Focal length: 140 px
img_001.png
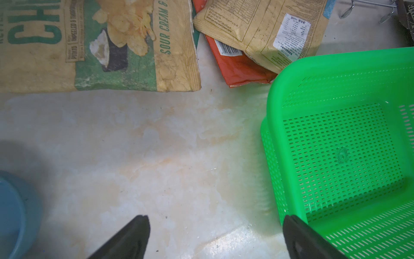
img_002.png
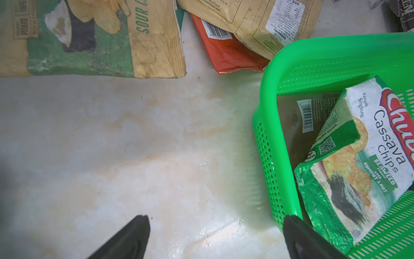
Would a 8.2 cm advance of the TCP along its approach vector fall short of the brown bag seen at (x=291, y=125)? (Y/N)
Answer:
Y
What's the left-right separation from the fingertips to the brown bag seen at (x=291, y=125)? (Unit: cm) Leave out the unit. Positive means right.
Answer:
13.5
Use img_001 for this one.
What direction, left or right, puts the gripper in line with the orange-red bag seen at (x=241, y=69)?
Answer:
right
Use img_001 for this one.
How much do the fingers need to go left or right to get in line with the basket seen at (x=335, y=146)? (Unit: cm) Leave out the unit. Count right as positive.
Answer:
23.2
